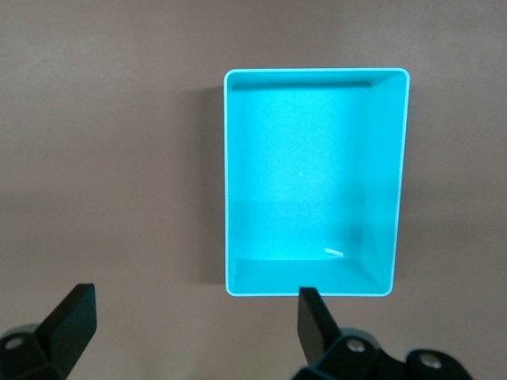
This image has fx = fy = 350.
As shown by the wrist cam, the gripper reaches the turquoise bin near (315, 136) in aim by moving up.
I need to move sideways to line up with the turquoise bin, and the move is 16.1 centimetres to the right.
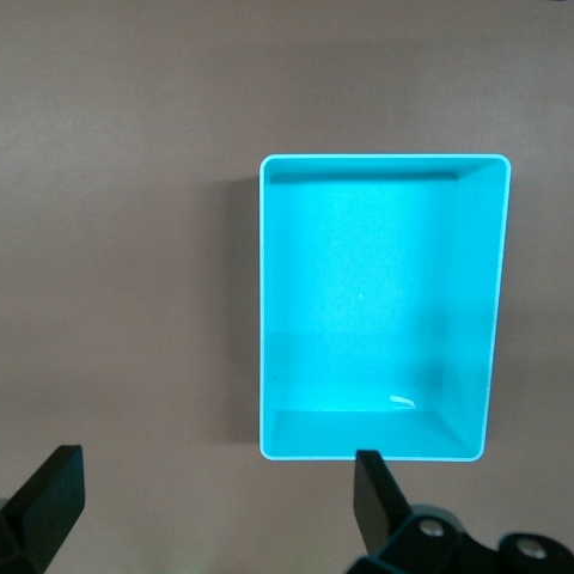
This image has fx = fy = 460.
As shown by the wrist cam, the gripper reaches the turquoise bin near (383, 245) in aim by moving up.
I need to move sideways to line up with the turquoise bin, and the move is 16.7 centimetres to the right.
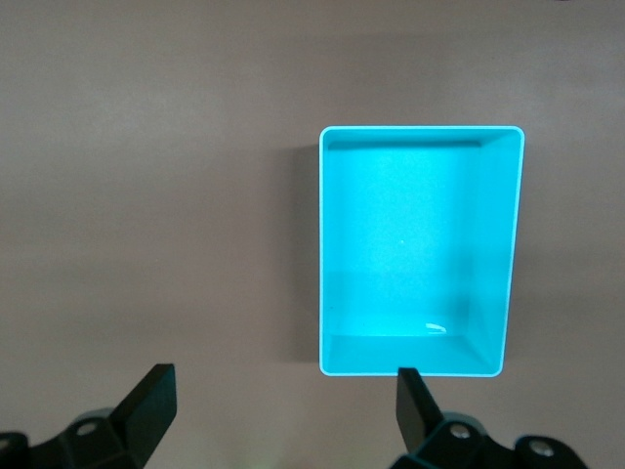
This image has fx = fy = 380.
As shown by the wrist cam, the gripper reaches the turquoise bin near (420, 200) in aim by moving up.
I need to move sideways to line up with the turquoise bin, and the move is 16.7 centimetres to the right.
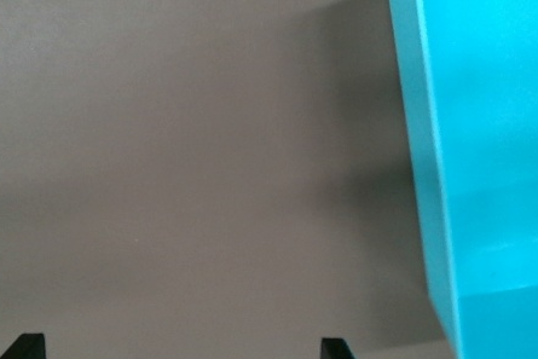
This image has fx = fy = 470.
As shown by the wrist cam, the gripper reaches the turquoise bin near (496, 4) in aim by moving up.
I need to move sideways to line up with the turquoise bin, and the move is 22.3 centimetres to the right.
